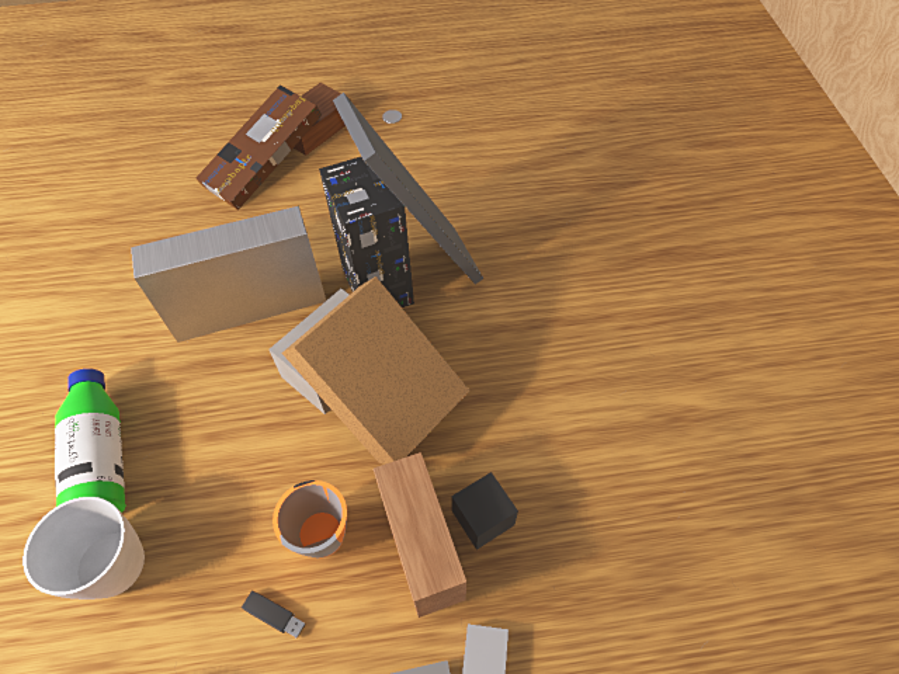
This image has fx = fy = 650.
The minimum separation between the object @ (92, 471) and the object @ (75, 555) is 0.5 cm.
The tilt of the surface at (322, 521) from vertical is 89°.
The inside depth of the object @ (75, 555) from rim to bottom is 6.0 cm.
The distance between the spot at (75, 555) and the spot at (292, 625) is 19.2 cm.
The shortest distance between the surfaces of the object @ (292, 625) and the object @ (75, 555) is 9.1 cm.
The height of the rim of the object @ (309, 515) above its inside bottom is 4.6 cm.
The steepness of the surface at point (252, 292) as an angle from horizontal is 90°.
